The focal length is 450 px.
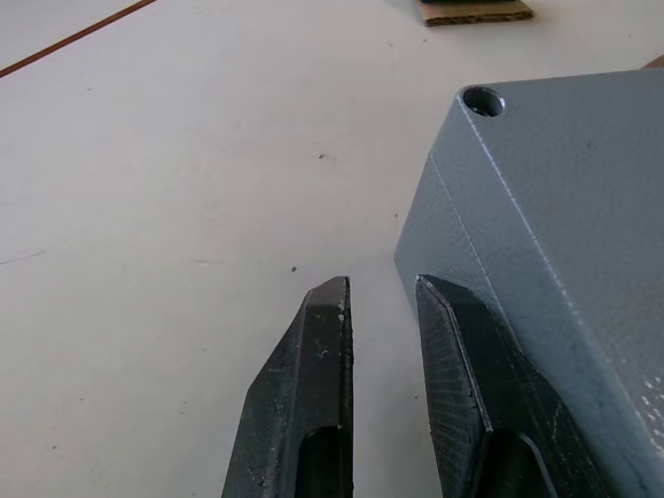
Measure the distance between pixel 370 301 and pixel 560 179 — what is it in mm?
58

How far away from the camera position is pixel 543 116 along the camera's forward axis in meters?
0.083

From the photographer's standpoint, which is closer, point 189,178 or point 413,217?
point 413,217

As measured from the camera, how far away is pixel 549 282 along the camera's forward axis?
0.223 feet

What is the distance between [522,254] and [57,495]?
10.2 cm

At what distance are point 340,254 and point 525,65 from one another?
0.387 feet

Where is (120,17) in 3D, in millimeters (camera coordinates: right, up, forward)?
(-80, 88, 172)

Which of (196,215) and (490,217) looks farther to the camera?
(196,215)

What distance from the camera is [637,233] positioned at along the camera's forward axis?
0.238 ft

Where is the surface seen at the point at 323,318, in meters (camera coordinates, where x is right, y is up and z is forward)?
(-0.001, -0.012, 0.078)

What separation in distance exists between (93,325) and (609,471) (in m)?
0.110

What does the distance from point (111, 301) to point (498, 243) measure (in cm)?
9.3

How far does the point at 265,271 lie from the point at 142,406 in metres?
0.044

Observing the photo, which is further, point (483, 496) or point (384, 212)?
point (384, 212)

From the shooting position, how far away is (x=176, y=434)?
0.100 m

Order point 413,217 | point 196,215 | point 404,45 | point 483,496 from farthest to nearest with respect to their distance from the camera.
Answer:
1. point 404,45
2. point 196,215
3. point 413,217
4. point 483,496

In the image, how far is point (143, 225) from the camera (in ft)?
0.414

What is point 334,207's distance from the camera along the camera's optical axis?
0.442 ft

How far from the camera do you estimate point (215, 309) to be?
0.115 meters

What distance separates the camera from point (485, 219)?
3.19 inches

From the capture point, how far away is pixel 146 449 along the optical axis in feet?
0.321

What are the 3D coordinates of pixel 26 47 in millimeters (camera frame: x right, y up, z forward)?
(-106, 70, 158)

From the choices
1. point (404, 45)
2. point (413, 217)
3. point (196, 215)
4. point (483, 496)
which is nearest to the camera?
point (483, 496)
